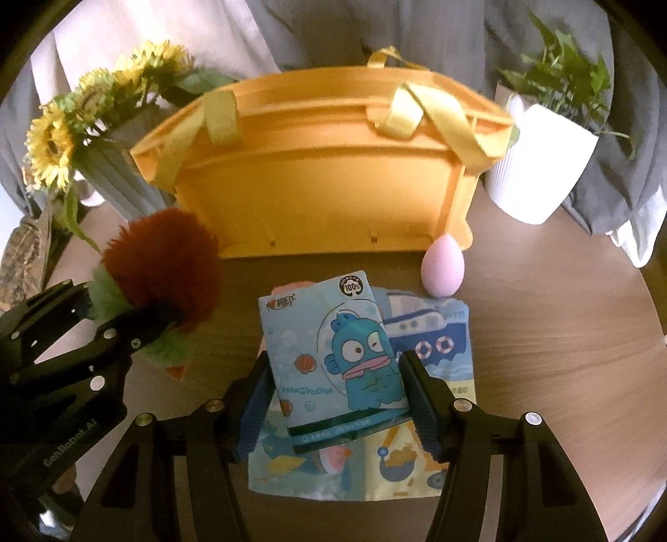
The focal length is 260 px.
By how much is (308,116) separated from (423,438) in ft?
0.567

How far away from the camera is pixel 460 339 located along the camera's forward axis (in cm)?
16.8

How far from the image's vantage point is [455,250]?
186 mm

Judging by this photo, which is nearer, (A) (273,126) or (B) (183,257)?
(B) (183,257)

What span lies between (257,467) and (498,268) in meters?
0.274

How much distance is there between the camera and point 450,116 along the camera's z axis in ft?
0.356

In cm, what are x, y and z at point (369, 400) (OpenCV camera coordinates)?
(1.2, 4.3, 9.1)

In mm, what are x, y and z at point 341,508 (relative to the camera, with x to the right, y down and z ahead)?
(3, 147, 124)

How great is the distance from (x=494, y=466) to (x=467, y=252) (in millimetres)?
200

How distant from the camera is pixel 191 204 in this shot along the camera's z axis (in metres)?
0.184

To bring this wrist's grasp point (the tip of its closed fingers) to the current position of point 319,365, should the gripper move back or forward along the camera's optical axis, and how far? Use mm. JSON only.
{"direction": "back", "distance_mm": 33}

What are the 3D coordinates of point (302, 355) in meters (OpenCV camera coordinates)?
(-0.014, 0.027, 0.098)

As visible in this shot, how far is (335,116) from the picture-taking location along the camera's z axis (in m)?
0.132

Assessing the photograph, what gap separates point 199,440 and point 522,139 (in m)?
0.326

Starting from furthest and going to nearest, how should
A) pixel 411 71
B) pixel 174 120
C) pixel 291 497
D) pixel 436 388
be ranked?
pixel 411 71
pixel 174 120
pixel 291 497
pixel 436 388

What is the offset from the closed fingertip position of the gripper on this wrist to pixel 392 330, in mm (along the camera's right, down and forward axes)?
(35, -7, 38)

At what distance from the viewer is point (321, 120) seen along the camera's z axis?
0.442 ft

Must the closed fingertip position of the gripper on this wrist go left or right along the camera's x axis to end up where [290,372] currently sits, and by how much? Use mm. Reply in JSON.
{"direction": "left", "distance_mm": 19}

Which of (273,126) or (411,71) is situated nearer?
(273,126)

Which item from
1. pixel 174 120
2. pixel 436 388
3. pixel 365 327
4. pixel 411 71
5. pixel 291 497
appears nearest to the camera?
pixel 436 388

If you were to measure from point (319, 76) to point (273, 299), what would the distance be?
27.8 cm

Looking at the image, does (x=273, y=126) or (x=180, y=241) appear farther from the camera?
(x=273, y=126)

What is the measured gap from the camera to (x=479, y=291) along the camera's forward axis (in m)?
0.210

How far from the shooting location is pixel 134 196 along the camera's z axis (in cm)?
25.6

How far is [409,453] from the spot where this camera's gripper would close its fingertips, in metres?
0.089

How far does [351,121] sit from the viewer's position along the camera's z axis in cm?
13.5

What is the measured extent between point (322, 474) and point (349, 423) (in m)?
0.087
